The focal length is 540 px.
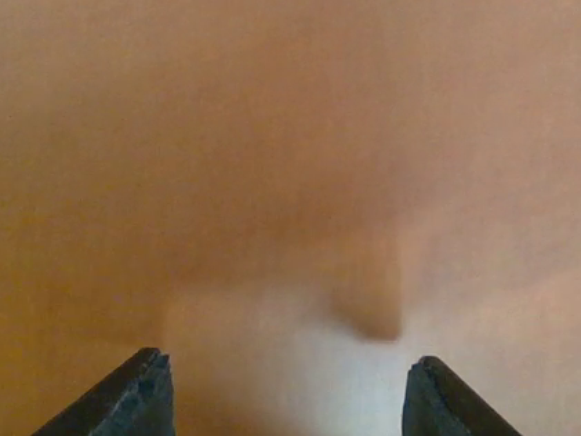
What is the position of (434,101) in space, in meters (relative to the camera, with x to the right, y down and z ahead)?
(0.025, -0.021, 0.095)

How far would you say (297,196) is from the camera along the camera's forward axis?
0.324ft

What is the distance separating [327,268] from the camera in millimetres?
104

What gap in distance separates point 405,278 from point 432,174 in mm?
21

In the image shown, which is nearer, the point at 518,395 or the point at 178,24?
the point at 178,24

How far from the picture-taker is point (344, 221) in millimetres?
101

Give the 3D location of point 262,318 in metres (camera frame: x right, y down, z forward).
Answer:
(-0.005, 0.019, 0.107)

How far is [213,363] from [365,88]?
61 mm

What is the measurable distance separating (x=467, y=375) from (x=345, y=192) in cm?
4.7

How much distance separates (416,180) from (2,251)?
0.078 meters

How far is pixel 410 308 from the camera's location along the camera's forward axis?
0.107 metres

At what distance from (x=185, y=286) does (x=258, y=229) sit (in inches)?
0.71

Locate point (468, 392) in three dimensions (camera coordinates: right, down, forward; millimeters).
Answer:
(25, 25, 78)

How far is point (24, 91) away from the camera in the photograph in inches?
3.61

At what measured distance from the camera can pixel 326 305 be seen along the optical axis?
106mm

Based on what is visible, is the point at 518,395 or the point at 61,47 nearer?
the point at 61,47

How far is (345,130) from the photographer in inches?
3.77

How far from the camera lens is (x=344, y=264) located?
10.4 centimetres

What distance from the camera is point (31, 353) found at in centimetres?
10.6

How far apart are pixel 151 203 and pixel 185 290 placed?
18 mm
